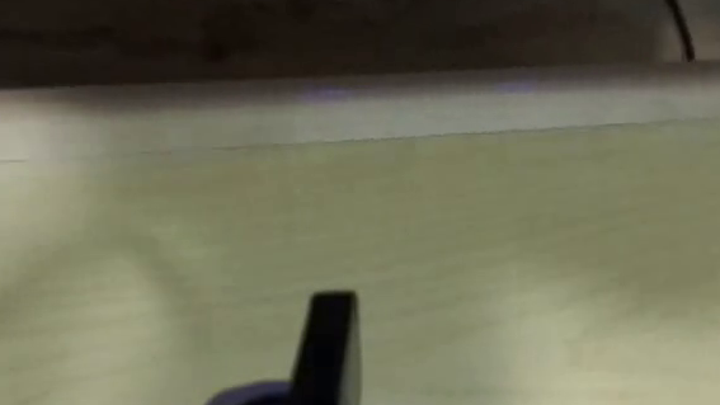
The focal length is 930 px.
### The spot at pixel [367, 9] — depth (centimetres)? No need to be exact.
It's roughly 122 cm from the lens.

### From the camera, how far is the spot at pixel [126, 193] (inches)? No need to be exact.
15 in or so.

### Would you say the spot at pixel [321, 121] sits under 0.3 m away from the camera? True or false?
False.

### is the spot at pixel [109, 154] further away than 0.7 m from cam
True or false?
False.

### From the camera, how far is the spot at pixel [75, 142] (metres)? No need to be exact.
Close to 0.38 m.

